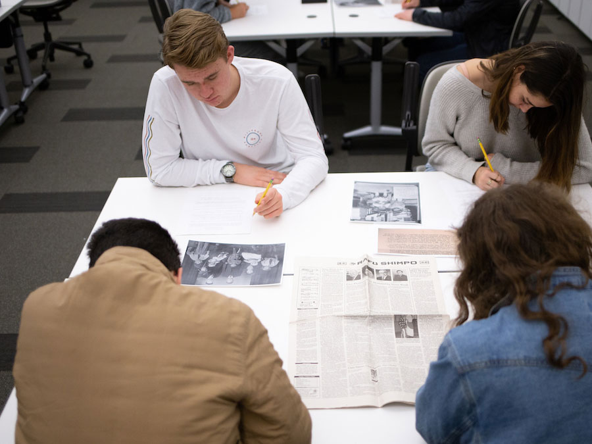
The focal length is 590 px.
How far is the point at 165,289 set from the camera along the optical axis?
35.5 inches

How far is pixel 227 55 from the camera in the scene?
5.63 feet

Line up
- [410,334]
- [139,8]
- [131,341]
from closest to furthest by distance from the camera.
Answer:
[131,341] < [410,334] < [139,8]

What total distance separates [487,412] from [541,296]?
20 centimetres

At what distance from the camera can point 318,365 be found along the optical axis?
1196 mm

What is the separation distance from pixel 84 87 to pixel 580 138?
3675 millimetres

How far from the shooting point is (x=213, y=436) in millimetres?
883

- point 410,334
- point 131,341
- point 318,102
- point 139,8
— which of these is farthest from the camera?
point 139,8

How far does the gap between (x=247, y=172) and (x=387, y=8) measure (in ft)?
6.88

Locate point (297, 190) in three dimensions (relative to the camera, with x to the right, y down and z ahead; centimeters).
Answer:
(1, -9, 170)

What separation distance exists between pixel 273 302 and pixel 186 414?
0.52 meters

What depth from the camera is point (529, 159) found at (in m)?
1.88

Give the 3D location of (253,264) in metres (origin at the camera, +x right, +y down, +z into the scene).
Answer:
(-0.11, 0.10, 1.47)

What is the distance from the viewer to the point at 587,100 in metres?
1.66

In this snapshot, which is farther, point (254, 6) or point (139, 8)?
point (139, 8)

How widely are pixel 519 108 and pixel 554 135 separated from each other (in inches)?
5.5

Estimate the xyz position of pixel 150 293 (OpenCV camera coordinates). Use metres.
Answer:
(-0.22, 0.11, 0.89)

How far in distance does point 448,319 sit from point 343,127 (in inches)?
101

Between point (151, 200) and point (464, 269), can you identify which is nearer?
point (464, 269)

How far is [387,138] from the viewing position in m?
3.60

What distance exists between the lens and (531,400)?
858mm

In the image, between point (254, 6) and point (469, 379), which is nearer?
point (469, 379)

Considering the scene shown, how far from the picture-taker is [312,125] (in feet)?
6.16
